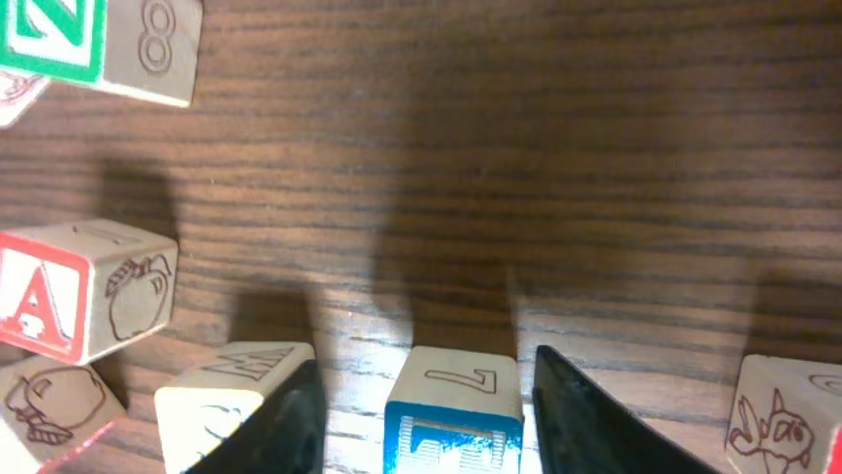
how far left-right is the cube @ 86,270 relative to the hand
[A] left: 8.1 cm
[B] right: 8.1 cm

[A]

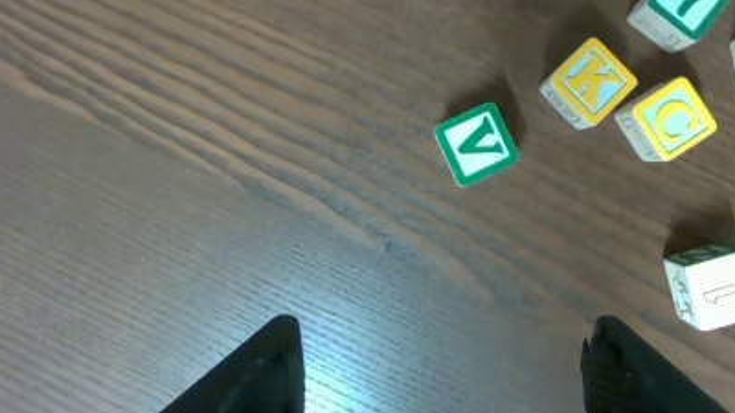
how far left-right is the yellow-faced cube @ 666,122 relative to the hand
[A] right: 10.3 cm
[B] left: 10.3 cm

[A]

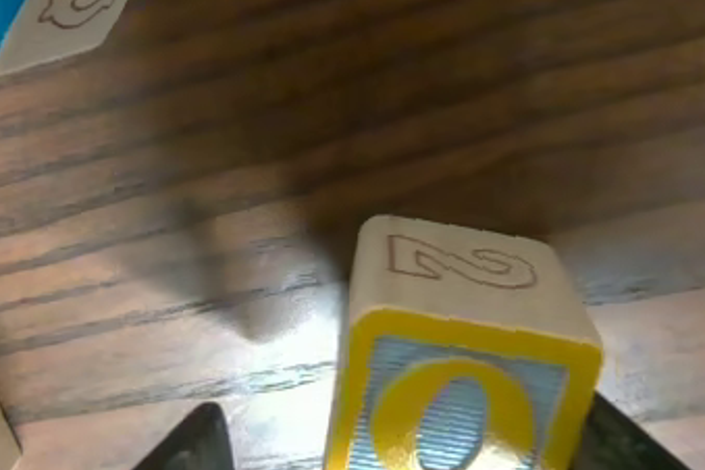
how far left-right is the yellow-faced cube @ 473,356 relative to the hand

right: 1.2 cm

